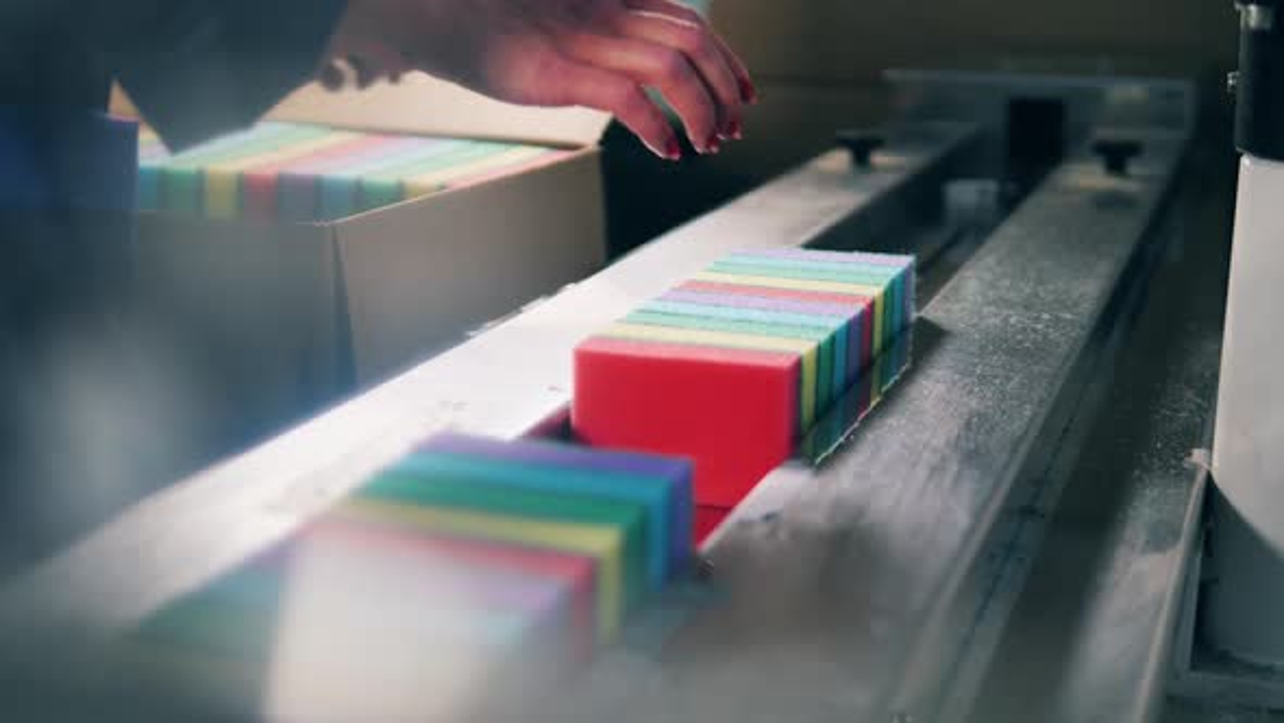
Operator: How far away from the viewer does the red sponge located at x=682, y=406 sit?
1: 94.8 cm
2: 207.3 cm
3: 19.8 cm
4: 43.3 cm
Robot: 1
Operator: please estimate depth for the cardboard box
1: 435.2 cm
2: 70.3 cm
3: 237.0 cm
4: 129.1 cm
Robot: 4
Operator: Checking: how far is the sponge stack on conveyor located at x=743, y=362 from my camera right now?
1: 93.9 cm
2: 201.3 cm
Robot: 1
